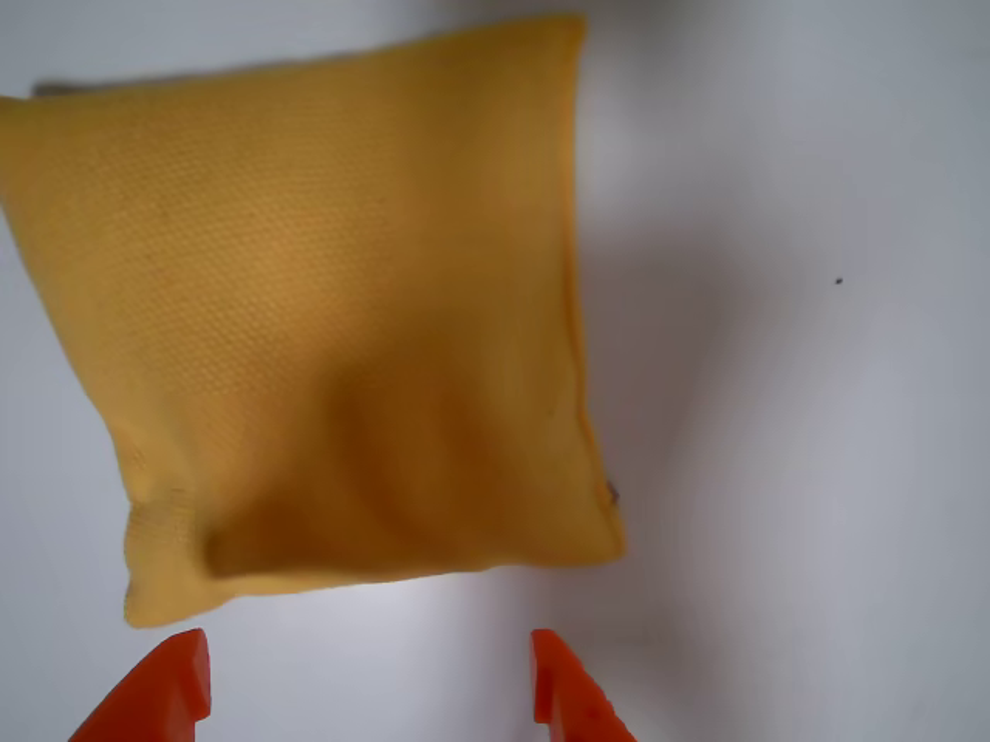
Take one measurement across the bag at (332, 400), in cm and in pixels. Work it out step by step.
True span ≈ 9.7 cm
Endpoints: (285, 67), (359, 582)
Span in pixels = √((359 − 285)² + (582 − 67)²) = 520 px
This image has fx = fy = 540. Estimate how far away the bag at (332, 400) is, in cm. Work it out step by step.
Distance = focal length × true span ÷ span in pixels = 540 × 9.7 ÷ 520 = 10.1 cm
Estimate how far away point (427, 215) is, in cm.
9.4
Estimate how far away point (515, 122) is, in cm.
9.4
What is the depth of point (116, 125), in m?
0.085
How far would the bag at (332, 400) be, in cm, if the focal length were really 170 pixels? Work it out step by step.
Distance = focal length × true span ÷ span in pixels = 170 × 9.7 ÷ 520 = 3.2 cm
